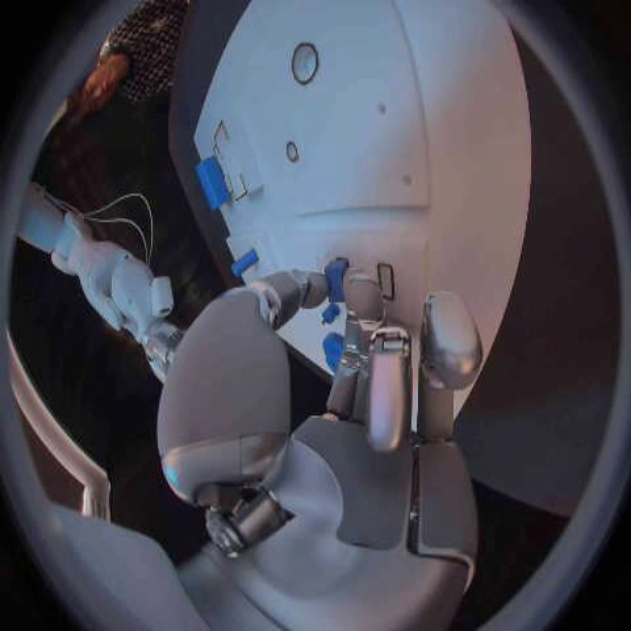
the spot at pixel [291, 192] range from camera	5 inches.
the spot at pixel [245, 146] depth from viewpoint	5 inches.
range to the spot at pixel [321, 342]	11 inches.
